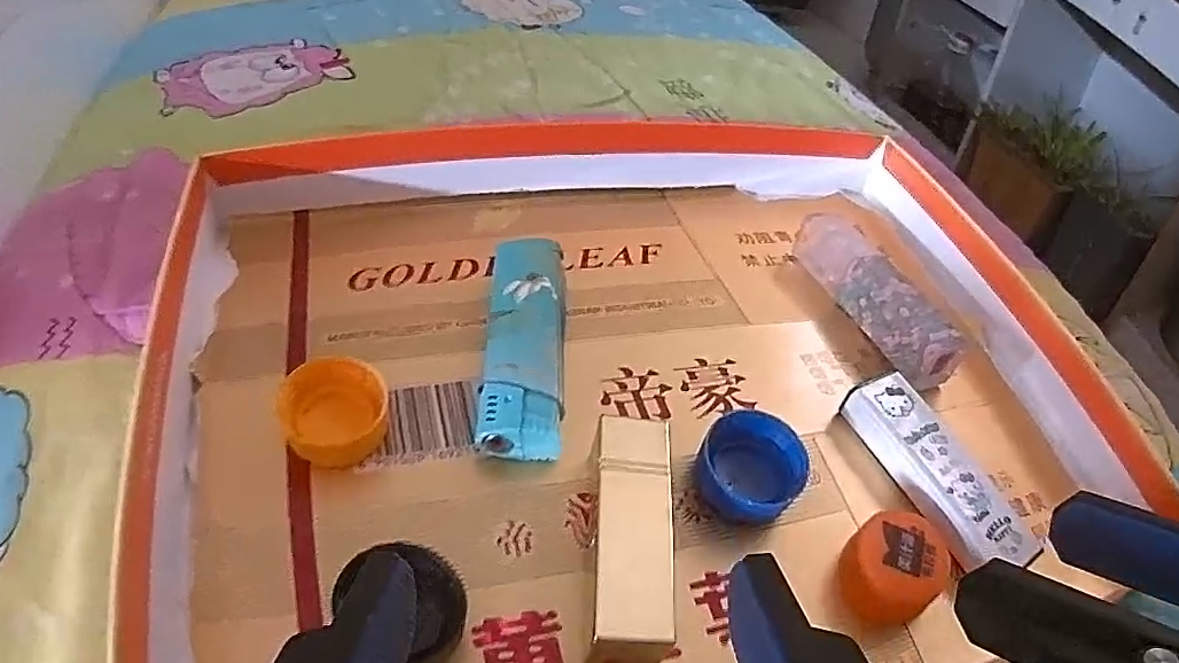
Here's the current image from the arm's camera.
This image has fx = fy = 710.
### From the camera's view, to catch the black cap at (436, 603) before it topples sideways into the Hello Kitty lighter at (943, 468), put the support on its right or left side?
right

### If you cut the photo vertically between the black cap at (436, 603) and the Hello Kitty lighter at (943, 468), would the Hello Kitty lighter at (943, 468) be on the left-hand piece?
no

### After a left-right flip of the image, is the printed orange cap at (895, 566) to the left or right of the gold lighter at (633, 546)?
left

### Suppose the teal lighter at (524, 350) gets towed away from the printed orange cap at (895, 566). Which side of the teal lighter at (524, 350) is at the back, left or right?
right

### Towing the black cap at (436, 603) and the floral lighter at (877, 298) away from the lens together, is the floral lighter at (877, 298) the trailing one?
no

